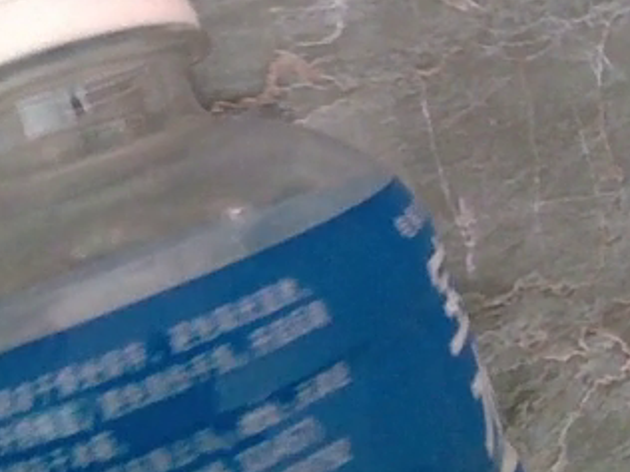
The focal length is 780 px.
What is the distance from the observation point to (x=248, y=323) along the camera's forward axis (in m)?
0.068

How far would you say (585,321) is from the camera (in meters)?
0.129

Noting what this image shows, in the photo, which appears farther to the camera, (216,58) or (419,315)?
(216,58)

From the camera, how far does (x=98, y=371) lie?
65 millimetres

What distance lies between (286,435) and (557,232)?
0.074 meters

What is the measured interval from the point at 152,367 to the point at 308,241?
18 mm

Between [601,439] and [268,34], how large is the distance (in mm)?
84

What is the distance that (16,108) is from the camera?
78mm

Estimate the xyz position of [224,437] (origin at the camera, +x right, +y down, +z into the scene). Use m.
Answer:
(-0.008, 0.017, 0.066)

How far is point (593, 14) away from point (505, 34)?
1.5 centimetres

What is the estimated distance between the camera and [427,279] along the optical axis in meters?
0.081

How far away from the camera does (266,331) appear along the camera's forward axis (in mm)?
68

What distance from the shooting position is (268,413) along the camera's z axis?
0.221 ft

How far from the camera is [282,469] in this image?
68mm

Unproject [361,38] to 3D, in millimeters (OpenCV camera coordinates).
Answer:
(7, -31, 119)

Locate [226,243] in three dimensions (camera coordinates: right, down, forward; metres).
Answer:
(-0.008, 0.001, 0.071)

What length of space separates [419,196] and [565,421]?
4.4 cm

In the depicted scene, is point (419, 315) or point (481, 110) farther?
point (481, 110)

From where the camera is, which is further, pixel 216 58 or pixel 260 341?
pixel 216 58

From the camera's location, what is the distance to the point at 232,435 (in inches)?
2.61

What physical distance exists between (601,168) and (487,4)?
3.2 centimetres
